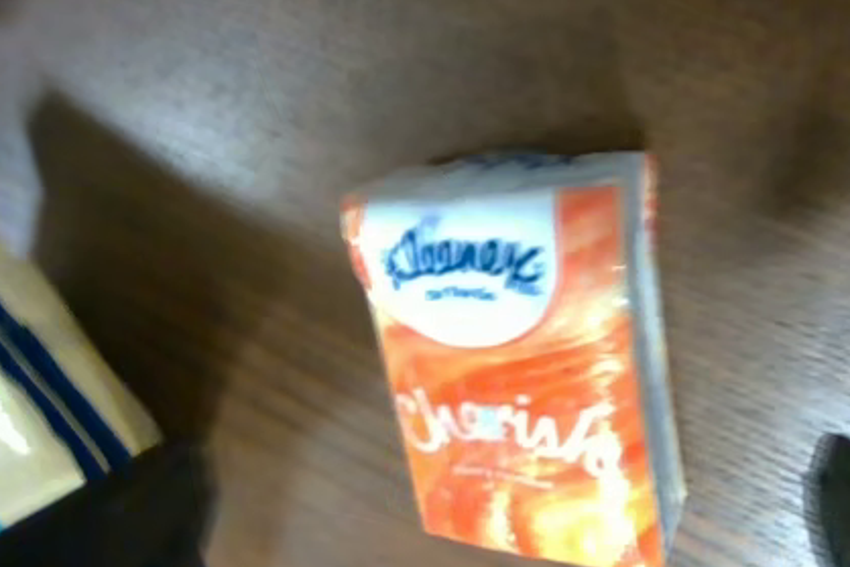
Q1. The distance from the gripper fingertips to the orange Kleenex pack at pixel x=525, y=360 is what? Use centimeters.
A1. 1.7 centimeters

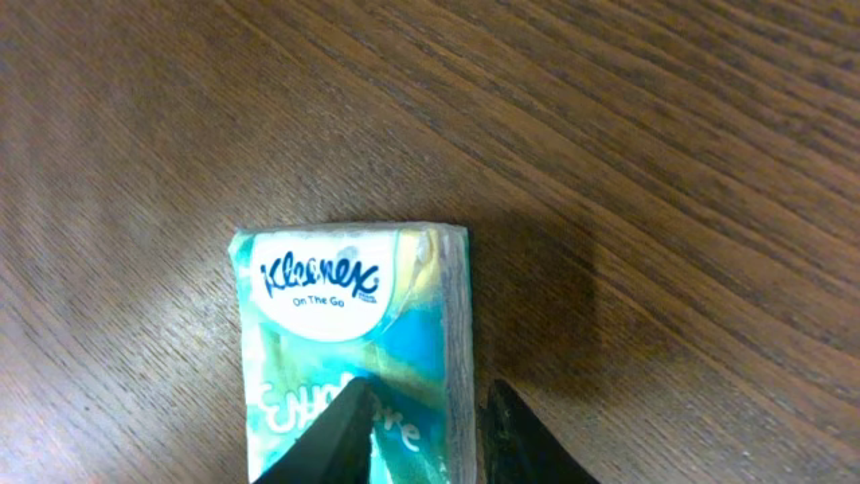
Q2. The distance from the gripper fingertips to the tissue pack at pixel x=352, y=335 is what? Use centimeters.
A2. 2.3 centimeters

